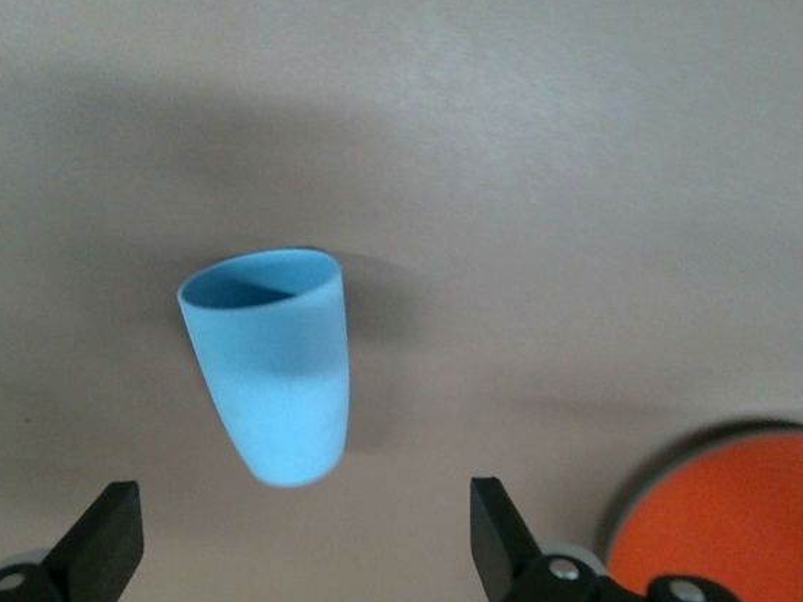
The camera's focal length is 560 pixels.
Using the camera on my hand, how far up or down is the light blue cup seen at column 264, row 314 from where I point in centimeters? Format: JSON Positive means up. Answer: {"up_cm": 3.9}
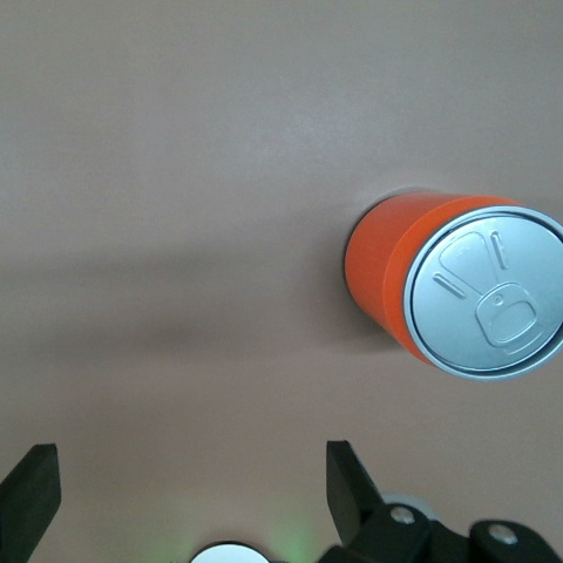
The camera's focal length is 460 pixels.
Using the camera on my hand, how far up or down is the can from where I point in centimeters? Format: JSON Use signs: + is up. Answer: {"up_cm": 3.3}
